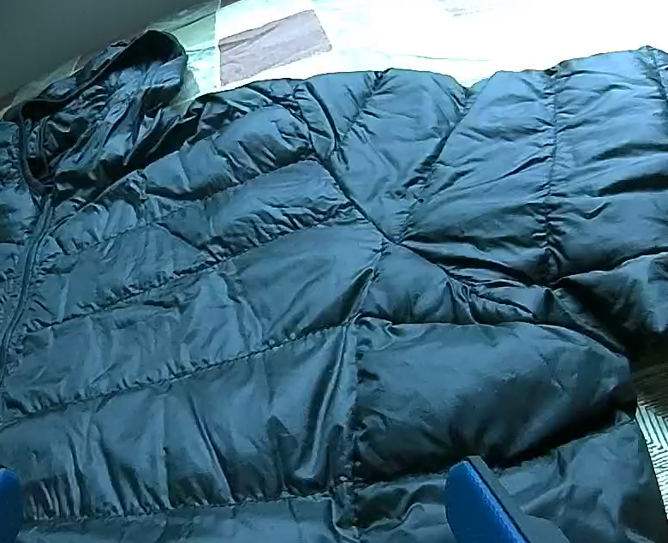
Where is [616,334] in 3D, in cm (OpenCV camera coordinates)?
(10.3, 2.0, 17.1)

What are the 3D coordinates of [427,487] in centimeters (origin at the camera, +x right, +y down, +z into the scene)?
(3.3, 6.9, 16.0)

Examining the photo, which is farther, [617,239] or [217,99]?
[217,99]

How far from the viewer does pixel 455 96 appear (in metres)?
0.303

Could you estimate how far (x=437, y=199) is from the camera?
233 mm

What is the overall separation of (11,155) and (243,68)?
21.2 cm

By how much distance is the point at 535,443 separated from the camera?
0.153 m

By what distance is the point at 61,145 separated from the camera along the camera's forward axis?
0.383 m

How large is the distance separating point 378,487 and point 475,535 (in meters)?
0.066

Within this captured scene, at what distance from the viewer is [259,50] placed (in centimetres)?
44.6

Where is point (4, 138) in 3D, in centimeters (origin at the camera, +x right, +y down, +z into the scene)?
(-29.1, -12.9, 40.1)

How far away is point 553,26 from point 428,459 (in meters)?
0.369

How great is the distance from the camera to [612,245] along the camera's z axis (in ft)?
0.594

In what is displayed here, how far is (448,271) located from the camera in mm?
209

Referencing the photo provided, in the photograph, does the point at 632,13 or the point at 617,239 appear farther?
the point at 632,13

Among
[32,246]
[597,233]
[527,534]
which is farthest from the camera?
[32,246]

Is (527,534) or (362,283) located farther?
(362,283)

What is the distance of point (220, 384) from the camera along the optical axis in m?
0.200

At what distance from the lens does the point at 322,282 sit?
0.221 meters

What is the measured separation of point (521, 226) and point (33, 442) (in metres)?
0.229

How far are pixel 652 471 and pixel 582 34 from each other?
13.62 inches

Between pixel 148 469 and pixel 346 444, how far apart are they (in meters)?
0.076

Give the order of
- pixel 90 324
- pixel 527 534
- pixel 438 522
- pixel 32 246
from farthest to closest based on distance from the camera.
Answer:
pixel 32 246
pixel 90 324
pixel 438 522
pixel 527 534
